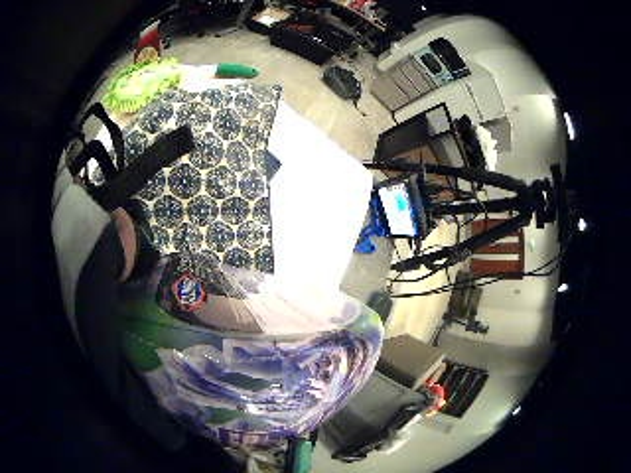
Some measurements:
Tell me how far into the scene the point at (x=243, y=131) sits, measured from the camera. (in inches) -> 5.9 inches
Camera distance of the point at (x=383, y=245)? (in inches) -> 13.2 inches
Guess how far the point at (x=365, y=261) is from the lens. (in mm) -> 307 millimetres
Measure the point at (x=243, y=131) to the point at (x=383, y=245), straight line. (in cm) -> 34.7 centimetres
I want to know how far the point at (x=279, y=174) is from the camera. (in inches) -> 8.7 inches
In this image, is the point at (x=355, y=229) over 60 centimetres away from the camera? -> No
